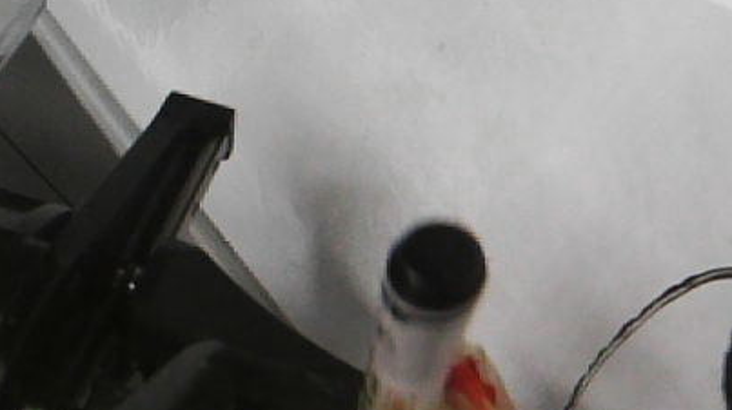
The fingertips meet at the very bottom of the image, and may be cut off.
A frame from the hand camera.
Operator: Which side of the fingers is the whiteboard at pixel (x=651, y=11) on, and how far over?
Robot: 4.4 cm to the right
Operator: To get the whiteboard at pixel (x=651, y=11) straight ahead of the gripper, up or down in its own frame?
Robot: up
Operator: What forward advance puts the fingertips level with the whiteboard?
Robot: 12.4 cm
